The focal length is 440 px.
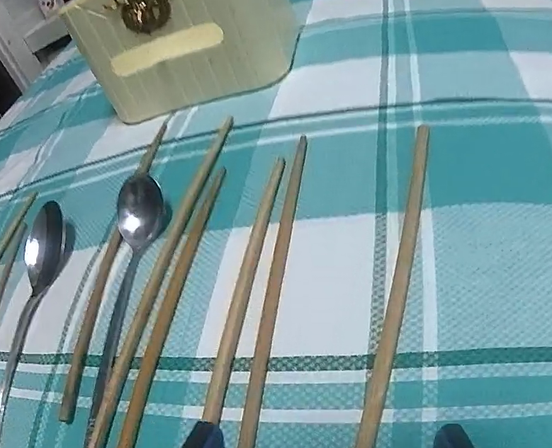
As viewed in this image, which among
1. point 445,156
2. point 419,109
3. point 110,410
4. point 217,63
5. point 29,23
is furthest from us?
point 29,23

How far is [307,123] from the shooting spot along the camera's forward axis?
28.3 cm

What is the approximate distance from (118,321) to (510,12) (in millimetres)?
414

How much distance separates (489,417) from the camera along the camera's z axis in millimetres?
130

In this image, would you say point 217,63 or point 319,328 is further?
point 217,63

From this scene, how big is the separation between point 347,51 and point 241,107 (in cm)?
10.3

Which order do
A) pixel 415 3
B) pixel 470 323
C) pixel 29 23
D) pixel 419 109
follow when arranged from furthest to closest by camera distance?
pixel 29 23 > pixel 415 3 > pixel 419 109 > pixel 470 323

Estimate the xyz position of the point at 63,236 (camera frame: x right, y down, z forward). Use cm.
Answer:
(-14.3, 0.3, 27.0)

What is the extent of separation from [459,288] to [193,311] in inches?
4.86

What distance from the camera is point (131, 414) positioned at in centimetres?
17.1

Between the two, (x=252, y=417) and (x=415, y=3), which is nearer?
(x=252, y=417)

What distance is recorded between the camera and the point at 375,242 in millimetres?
199

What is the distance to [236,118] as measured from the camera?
31.4cm

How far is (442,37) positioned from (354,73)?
0.297ft

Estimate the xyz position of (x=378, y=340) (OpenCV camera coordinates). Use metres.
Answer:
(0.041, 0.046, 0.166)

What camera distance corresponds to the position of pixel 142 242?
0.814ft

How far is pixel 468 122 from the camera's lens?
0.787ft

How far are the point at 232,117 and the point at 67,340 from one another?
18.6cm

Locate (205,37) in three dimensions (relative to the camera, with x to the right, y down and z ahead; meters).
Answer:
(-0.054, -0.141, 0.302)

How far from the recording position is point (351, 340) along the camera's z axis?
170 millimetres

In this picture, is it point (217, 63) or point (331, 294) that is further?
point (217, 63)

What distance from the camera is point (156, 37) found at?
0.302 meters

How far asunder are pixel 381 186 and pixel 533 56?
187 mm
